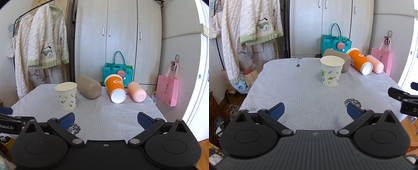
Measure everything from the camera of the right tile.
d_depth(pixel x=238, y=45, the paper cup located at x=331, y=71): 579 mm
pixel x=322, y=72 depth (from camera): 281 mm
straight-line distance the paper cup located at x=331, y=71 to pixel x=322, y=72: 34 mm
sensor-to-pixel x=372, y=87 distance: 304 mm
